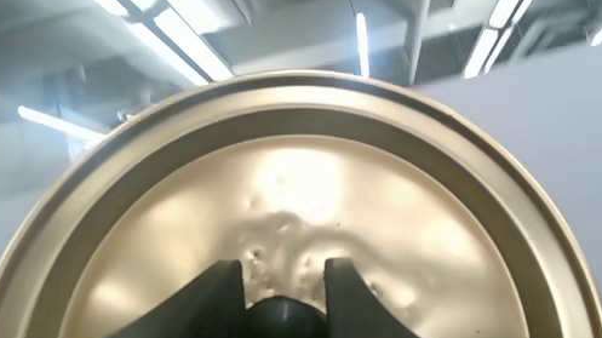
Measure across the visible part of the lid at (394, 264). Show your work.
Physical size ≈ 16.7 cm
Edges: (30, 216), (595, 291)
Size in pixels = √((595 - 30)² + (291 - 216)²) = 570 px
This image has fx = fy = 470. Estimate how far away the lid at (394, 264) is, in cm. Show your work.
Distance = focal length × physical size / size in pixels = 470 × 16.7 / 570 = 13.8 cm
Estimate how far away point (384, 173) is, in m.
0.150
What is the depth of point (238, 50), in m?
3.315
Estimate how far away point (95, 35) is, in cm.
227.7
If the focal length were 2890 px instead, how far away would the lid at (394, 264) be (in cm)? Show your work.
Distance = focal length × physical size / size in pixels = 2890 × 16.7 / 570 = 84.7 cm
